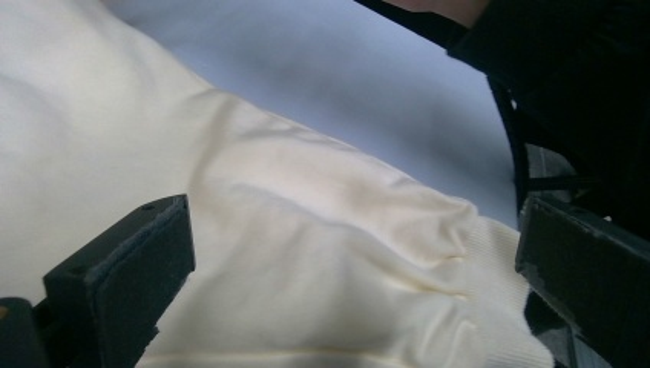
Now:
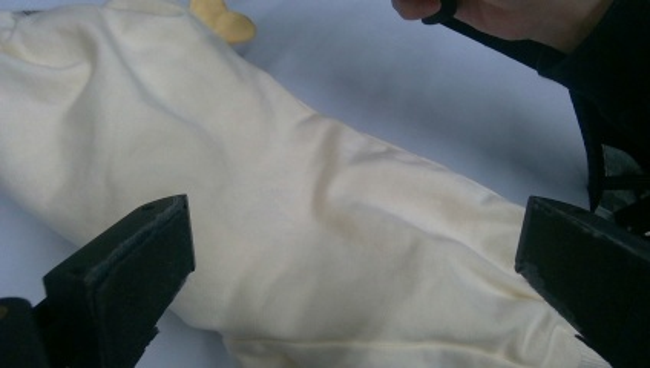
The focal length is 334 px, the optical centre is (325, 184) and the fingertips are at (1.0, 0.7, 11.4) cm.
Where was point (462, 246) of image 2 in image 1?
[366, 235]
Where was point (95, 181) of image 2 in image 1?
out of view
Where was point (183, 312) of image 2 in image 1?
out of view
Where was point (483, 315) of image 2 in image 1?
[375, 313]
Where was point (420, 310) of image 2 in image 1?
[293, 310]
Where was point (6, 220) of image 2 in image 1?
out of view
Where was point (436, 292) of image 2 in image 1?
[317, 287]
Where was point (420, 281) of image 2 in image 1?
[299, 274]
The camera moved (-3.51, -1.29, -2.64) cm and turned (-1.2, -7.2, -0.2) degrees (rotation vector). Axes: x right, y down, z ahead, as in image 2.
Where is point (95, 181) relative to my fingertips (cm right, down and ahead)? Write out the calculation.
Match in image 1: out of view, so can't triangulate
Depth ≈ 13.7 cm
Right of the camera = (x - centre x) · depth / focal length = (95 - 325) · 13.7 / 334 = -9.4 cm
Down from the camera = (y - centre y) · depth / focal length = (181 - 184) · 13.7 / 334 = -0.1 cm
From the fingertips = (right, down, depth) - fingertips = (-9.4, -0.1, 13.7) - (1.0, 0.7, 11.4) = (-10.4, -0.8, 2.3) cm
Is that point where the fingertips would close? no
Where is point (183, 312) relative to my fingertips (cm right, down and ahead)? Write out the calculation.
Match in image 1: out of view, so can't triangulate
Depth ≈ 14.2 cm
Right of the camera = (x - centre x) · depth / focal length = (183 - 325) · 14.2 / 334 = -6.0 cm
Down from the camera = (y - centre y) · depth / focal length = (312 - 184) · 14.2 / 334 = 5.4 cm
From the fingertips = (right, down, depth) - fingertips = (-6.0, 5.4, 14.2) - (1.0, 0.7, 11.4) = (-7.0, 4.7, 2.8) cm
Is that point where the fingertips would close? no
